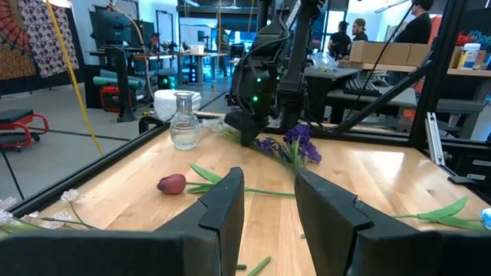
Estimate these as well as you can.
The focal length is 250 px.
From the camera's view, which way, left or right, would the gripper need to slide to meet the stem at (x=75, y=214)?
Answer: left
Asked to hand over the left-hand one of the two as seen in the picture, which would you give, the green leaf at (x=205, y=173) or the stem at (x=75, y=214)?
Answer: the stem
If the red tulip at (x=171, y=185) were removed, would the number of items to the right of the gripper, from the camera's view, go down?
Answer: no
